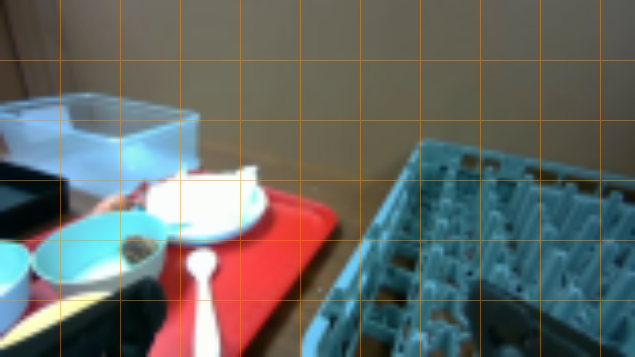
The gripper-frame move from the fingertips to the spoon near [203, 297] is 115 mm to the left, 179 mm down and 177 mm forward.
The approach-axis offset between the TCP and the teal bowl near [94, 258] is 219 mm.
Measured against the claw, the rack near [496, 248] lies right.
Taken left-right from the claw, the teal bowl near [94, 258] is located 252 mm to the left.
